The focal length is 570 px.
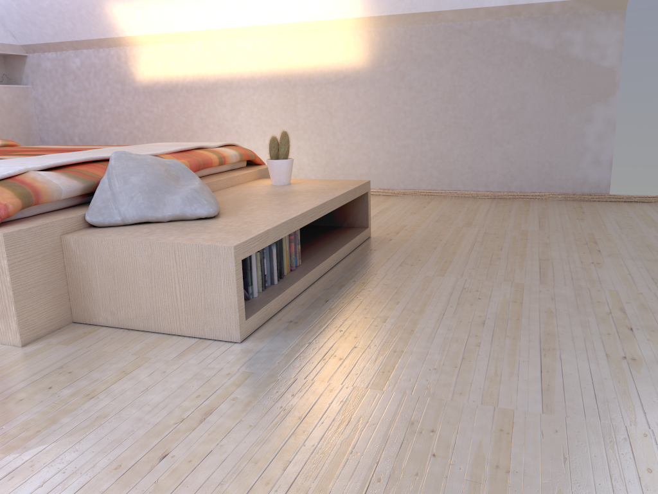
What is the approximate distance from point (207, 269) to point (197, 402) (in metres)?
0.45

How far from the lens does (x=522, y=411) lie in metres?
1.31

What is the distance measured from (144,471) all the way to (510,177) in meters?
3.55

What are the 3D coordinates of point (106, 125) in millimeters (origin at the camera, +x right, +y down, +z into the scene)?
(-2025, -1107, 5181)

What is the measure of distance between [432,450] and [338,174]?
11.6ft

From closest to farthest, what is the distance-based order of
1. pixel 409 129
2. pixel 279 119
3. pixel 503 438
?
pixel 503 438
pixel 409 129
pixel 279 119

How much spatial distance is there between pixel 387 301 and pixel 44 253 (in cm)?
116

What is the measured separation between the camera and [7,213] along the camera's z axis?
1.77m

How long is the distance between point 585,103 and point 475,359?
9.55 feet

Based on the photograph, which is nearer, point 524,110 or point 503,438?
point 503,438

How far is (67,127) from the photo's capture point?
17.5 ft

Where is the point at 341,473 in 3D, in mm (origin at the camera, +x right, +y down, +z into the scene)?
(24, 441, 1108)

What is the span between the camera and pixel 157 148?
9.49 feet

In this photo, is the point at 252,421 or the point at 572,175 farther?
the point at 572,175

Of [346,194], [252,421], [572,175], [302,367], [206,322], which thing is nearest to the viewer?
[252,421]

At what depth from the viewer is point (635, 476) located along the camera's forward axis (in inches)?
42.4

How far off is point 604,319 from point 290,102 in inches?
128

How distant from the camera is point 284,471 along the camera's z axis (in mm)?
1122

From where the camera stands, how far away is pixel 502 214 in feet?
11.8

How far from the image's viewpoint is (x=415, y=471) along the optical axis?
3.64ft

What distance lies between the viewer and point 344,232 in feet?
9.68

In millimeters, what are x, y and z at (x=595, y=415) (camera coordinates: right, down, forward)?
(605, 381, 1290)

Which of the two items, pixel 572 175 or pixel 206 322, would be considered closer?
pixel 206 322
